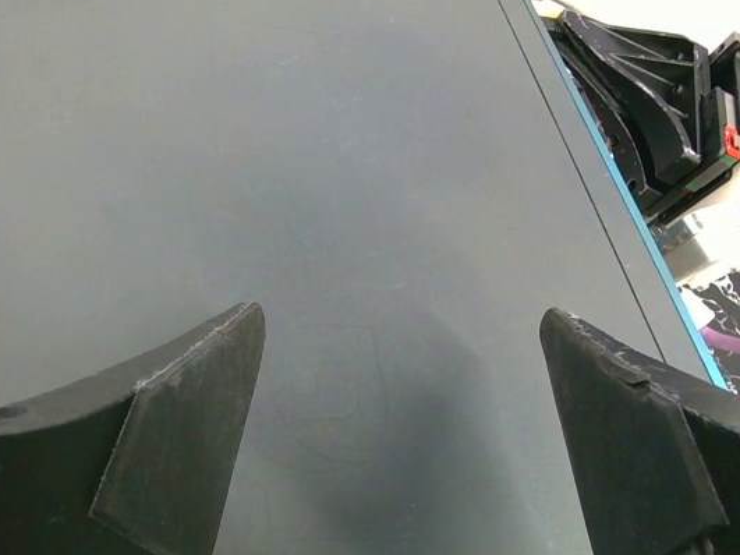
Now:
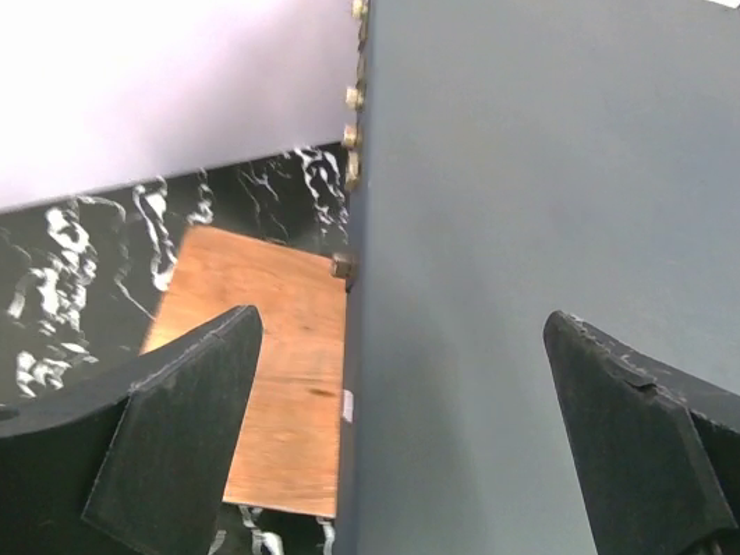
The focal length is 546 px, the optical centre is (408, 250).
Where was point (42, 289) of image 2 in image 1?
out of view
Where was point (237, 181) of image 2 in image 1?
hidden
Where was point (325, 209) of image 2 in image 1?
hidden
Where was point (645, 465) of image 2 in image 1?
on the gripper
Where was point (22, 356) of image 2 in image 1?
out of view
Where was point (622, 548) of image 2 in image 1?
on the gripper
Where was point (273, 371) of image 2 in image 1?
hidden
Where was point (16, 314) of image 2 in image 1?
out of view
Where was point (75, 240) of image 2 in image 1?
out of view
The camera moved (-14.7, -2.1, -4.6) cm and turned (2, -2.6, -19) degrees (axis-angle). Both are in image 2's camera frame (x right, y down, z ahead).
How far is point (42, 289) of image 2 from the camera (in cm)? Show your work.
Same point in image 1: out of view, so can't triangulate
Estimated depth ≈ 44.4 cm
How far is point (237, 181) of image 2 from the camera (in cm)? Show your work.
Same point in image 1: hidden, so can't triangulate
Estimated depth ≈ 53.8 cm
